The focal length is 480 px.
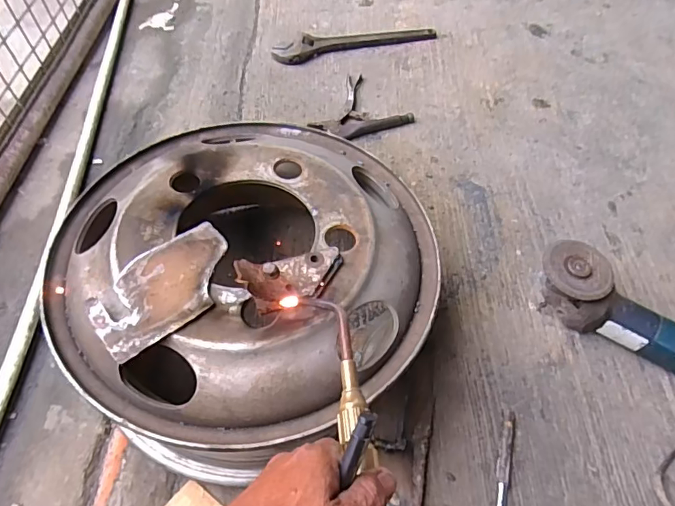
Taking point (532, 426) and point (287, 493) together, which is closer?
point (287, 493)

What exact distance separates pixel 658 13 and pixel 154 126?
128.3cm

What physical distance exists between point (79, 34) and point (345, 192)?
832 mm

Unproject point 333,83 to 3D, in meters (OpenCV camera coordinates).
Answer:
(-0.009, -0.364, 1.024)

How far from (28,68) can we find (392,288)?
2.725 feet

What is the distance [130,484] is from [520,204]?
0.726 m

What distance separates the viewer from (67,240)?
1.795 ft

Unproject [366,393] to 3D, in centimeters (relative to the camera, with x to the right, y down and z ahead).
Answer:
(2.8, 13.6, 46.4)

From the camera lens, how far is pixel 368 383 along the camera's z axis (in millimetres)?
471

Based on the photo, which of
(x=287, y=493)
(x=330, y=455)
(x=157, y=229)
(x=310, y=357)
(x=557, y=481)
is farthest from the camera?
(x=557, y=481)

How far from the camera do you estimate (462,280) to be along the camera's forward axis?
74.9cm

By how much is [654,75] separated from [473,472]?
39.49 inches

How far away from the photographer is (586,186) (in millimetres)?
876

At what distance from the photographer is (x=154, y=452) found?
56.2cm

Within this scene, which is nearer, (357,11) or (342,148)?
(342,148)

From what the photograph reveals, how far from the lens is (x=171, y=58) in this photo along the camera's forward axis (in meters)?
1.054

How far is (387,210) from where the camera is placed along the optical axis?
1.856 ft

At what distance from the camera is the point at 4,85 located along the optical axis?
0.823 metres

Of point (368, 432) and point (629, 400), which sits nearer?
point (368, 432)

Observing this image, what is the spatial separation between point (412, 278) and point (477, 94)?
65.1cm

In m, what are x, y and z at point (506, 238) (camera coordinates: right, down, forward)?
(0.283, -0.024, 0.798)

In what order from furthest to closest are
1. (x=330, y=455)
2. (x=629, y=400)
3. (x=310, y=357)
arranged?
(x=629, y=400) > (x=310, y=357) > (x=330, y=455)

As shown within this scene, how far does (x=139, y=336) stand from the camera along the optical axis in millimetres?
435
